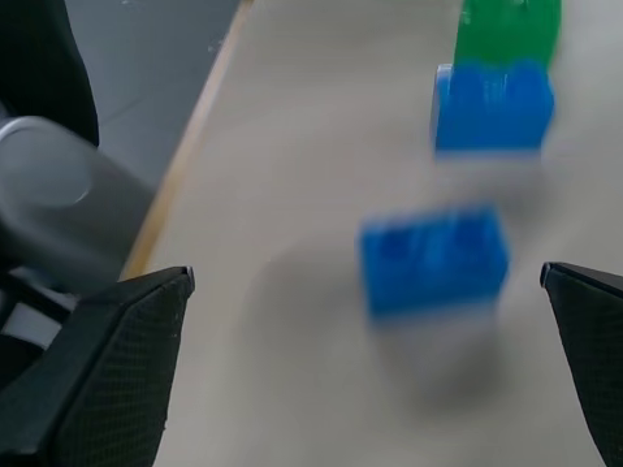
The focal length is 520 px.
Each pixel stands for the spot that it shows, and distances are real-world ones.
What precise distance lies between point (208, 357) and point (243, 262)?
27mm

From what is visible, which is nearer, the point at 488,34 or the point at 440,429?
the point at 440,429

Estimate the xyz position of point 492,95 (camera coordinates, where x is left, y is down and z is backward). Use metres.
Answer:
(-0.050, -0.038, -0.140)

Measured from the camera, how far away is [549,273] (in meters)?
0.10

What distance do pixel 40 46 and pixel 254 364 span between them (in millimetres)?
886

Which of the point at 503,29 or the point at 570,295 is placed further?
the point at 503,29

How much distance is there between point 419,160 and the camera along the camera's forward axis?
149mm

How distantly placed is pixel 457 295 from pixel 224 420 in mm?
58

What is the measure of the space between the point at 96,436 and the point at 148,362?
1.8 centimetres

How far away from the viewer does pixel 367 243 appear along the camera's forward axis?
11.5 cm

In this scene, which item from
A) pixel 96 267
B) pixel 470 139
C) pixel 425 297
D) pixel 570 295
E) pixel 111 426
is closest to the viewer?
pixel 111 426

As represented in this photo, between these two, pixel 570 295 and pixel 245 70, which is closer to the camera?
pixel 570 295

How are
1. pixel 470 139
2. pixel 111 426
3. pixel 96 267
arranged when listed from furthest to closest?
pixel 96 267
pixel 470 139
pixel 111 426

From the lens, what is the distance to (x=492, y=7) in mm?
163

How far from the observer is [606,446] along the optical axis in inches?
3.04

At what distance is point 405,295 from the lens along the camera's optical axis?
0.12 meters

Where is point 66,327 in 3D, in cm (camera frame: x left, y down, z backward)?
(3.3, 1.3, -7.2)

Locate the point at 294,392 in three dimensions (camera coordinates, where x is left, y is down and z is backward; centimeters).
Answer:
(0.4, 3.5, -11.2)

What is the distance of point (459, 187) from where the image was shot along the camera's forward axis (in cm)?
14.2

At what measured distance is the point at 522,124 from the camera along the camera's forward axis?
5.60 inches

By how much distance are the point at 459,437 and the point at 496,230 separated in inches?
1.76

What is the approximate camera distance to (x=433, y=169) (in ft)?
0.48
